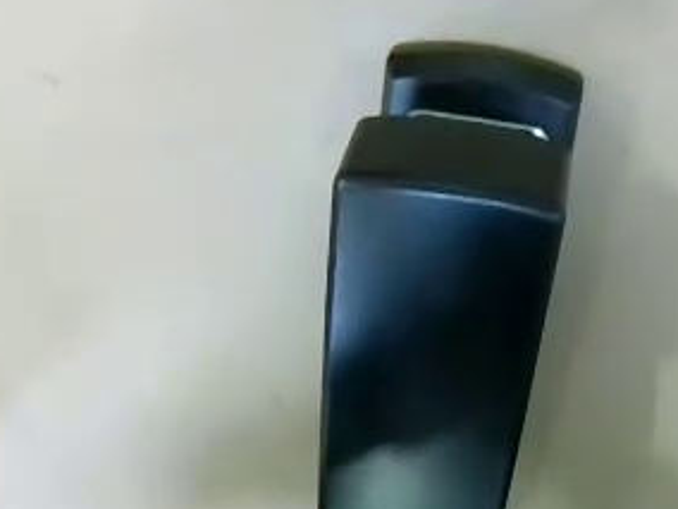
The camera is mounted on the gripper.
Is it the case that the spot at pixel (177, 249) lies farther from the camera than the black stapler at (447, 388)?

yep

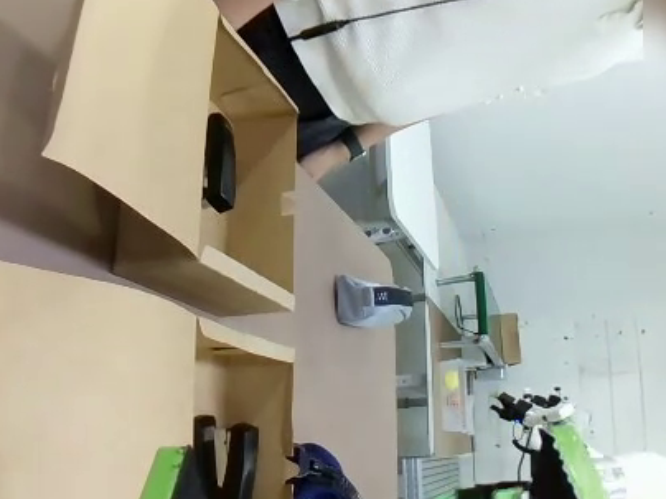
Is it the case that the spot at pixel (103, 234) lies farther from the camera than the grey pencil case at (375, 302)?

nope

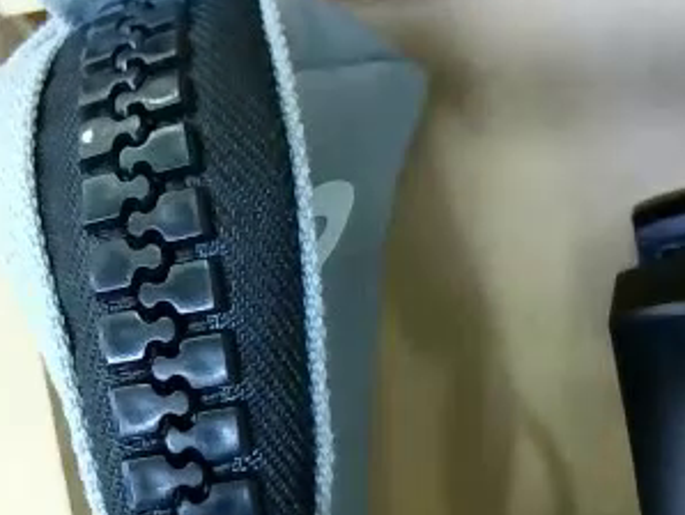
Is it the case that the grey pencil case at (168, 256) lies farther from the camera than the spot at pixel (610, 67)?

nope

